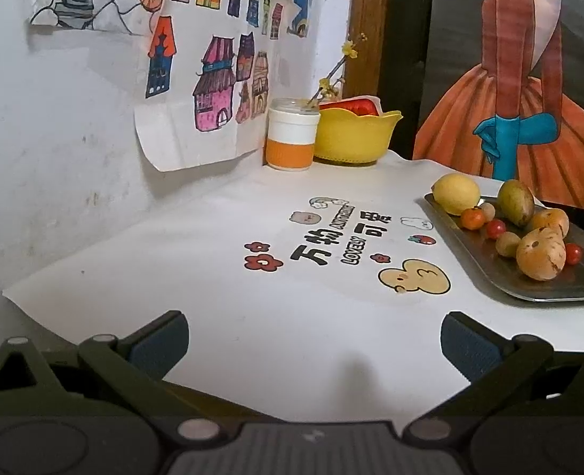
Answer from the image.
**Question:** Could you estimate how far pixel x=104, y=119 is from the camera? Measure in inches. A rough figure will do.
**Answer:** 12 inches

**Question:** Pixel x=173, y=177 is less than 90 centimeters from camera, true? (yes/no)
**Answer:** yes

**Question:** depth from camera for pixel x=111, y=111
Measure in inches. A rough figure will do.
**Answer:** 12 inches

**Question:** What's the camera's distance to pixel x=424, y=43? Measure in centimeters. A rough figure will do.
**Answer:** 92 centimeters

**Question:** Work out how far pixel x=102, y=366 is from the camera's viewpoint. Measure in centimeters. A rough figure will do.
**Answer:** 8 centimeters

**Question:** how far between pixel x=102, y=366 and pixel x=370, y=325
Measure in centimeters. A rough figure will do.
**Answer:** 20 centimeters

